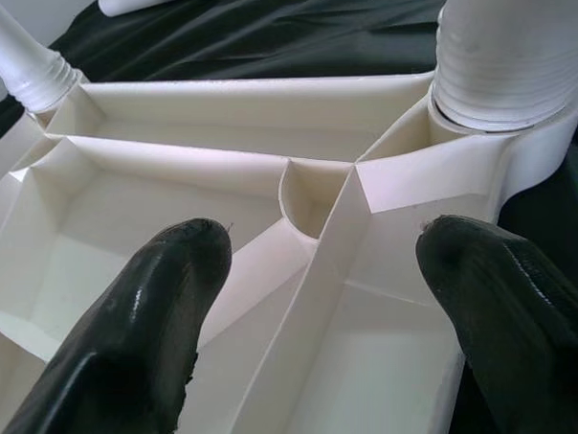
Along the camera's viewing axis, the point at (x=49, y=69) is 277 mm out.
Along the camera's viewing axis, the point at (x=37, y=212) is 246 mm out.
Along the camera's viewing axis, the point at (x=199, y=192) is 220 mm out.
